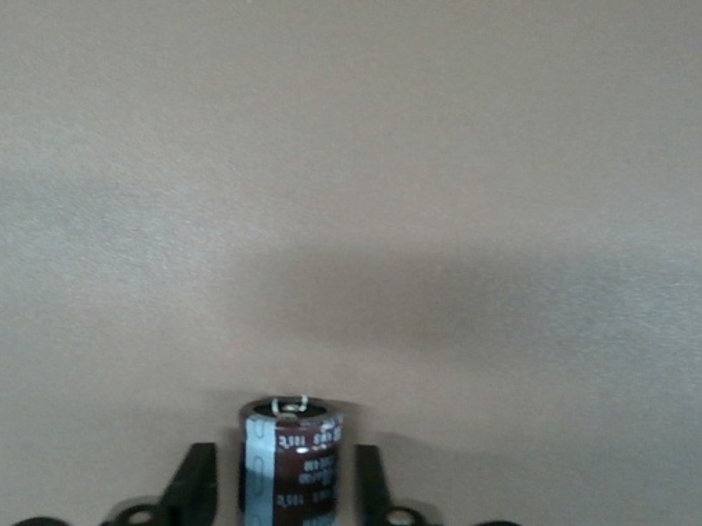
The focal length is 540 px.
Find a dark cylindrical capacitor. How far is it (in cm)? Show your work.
Pixel: (292, 435)
Edges: (240, 490), (336, 492)
Apparent span = sqrt((336 - 240)^2 + (492 - 490)^2) = 96 px
Actual span: about 2.7 cm
Depth = focal length * actual span / apparent span = 540 * 2.7 / 96 = 15.2 cm
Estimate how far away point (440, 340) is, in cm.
16.8
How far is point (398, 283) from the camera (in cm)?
16.8
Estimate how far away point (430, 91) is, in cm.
16.6
